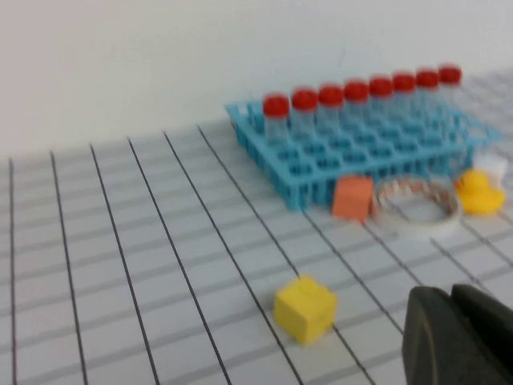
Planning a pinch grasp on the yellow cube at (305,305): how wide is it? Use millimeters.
46 millimeters
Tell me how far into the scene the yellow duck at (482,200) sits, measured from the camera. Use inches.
19.9 inches
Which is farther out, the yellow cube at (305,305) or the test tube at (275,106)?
The test tube
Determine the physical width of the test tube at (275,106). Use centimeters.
2.4 centimeters
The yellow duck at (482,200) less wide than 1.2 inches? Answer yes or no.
No
